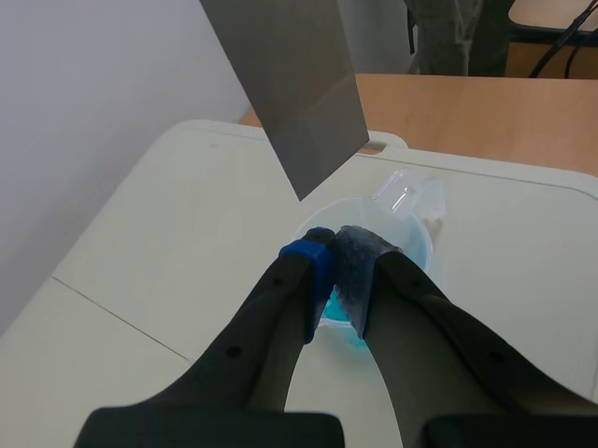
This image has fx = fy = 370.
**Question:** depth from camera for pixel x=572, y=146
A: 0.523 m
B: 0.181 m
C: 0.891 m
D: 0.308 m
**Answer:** A

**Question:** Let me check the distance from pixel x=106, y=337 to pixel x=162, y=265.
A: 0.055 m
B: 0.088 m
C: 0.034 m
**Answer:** B

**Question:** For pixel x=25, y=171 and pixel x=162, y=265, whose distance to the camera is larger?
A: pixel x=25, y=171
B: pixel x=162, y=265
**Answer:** A

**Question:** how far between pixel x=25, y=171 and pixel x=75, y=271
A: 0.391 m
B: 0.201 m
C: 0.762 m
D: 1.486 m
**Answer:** B

